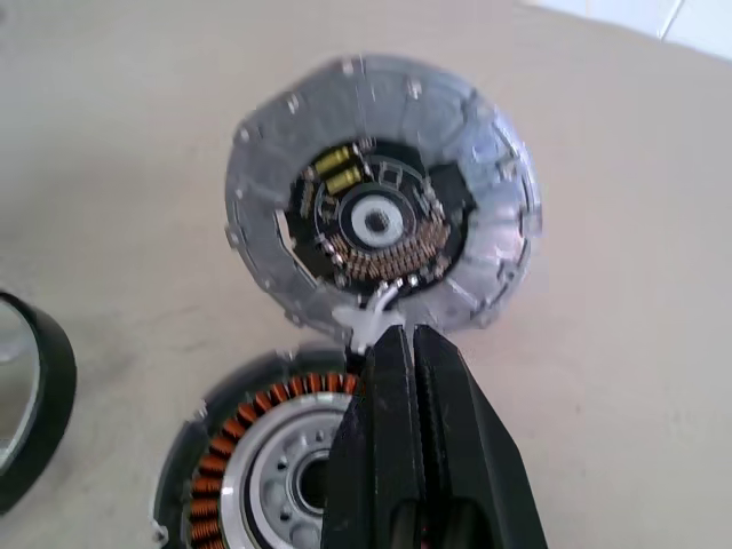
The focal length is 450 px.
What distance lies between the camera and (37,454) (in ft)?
0.442

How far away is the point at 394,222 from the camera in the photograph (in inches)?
5.33

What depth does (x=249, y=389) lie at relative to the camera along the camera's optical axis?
15.1cm

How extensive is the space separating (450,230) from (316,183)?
0.041 m

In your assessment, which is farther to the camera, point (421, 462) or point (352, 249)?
point (352, 249)

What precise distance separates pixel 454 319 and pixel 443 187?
44 millimetres

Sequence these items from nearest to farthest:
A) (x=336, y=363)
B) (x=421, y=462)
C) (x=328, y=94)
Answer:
(x=421, y=462) < (x=328, y=94) < (x=336, y=363)

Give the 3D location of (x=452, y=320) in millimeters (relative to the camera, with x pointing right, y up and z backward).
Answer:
(29, -15, -145)

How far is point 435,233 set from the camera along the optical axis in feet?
0.442

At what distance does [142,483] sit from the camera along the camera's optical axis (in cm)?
15.1

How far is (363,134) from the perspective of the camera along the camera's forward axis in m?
0.120

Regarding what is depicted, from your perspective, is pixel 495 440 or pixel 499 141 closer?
pixel 495 440

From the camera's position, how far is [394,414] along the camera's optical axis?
0.224 feet

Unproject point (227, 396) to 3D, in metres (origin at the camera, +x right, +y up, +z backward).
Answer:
(-0.043, -0.040, -0.147)

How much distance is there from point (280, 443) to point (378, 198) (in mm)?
80

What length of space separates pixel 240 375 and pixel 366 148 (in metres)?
0.084

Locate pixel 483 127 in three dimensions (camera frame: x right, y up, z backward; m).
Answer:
(0.031, 0.037, -0.113)

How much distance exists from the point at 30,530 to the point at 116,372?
56 millimetres

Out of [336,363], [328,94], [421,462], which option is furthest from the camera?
[336,363]

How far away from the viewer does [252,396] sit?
0.496 ft

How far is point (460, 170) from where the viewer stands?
0.397 feet

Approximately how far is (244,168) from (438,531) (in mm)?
103
